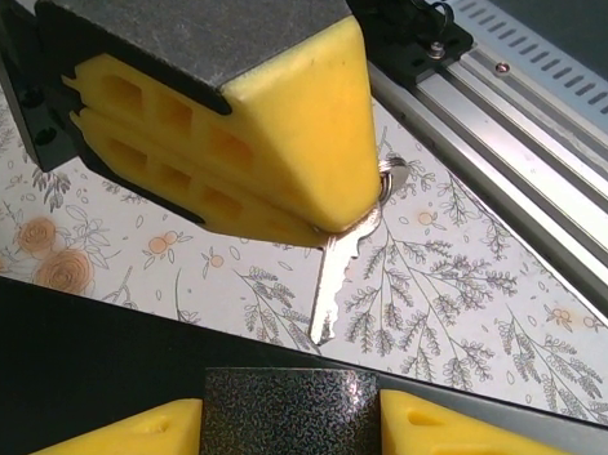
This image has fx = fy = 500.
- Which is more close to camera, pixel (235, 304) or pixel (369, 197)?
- Should be pixel (369, 197).
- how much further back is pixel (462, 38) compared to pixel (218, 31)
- Around 0.311 m deeper.
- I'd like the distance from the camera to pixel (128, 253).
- About 0.325 m.
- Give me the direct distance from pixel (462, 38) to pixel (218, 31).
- Estimated: 0.358 m.
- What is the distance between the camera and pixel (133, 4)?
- Pixel (133, 4) sits about 0.085 m away.
